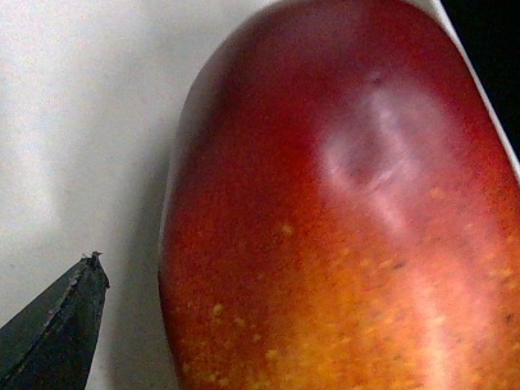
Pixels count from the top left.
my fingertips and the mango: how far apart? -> 4 cm
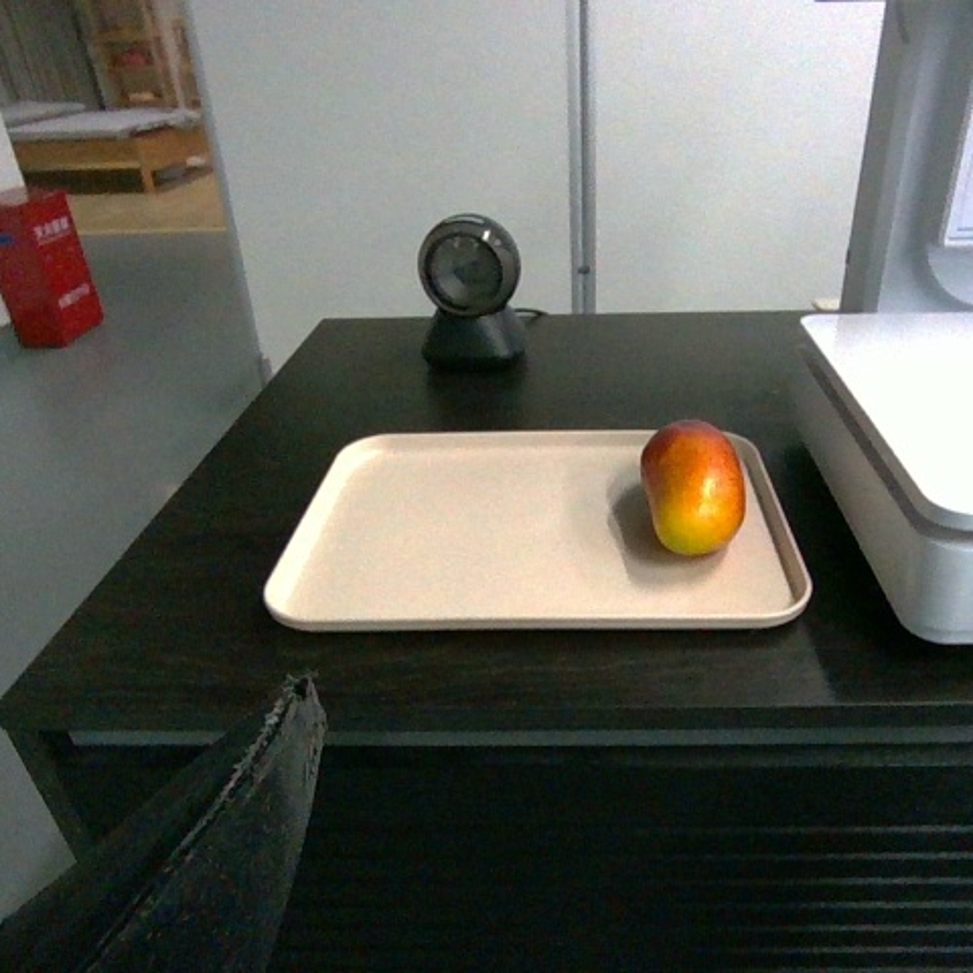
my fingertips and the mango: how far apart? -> 37 cm
